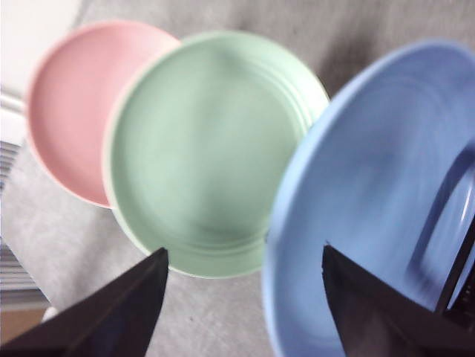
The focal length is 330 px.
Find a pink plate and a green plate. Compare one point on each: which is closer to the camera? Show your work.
Pink plate: pixel (78, 83), depth: about 35.7 cm
Green plate: pixel (205, 133), depth: about 27.8 cm
Depths: 27.8 < 35.7
Closer: green plate
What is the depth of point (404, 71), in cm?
14.9
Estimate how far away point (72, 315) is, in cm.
7.9
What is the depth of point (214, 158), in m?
0.286
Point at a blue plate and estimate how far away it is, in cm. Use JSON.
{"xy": [373, 185], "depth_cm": 18.3}
